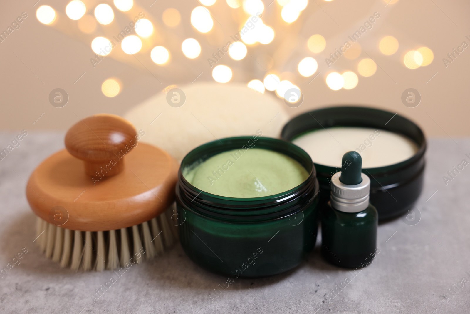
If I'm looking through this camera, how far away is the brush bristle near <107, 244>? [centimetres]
35.9 centimetres.
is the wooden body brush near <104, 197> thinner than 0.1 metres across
Yep.
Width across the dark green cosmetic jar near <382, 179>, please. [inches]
3.2 inches.
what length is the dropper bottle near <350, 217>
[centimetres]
6.2 centimetres.
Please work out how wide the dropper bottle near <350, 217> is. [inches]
1.2 inches.
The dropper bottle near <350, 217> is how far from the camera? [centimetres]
33.4 centimetres.
